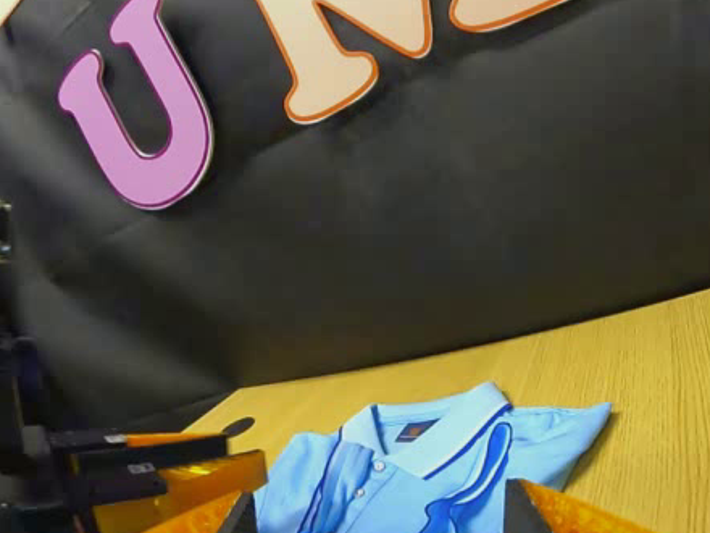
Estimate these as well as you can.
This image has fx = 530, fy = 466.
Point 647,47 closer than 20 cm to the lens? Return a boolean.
False
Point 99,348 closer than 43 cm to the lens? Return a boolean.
False
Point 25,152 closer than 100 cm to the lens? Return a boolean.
True
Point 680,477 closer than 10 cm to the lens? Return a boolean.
False
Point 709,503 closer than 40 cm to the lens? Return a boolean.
True
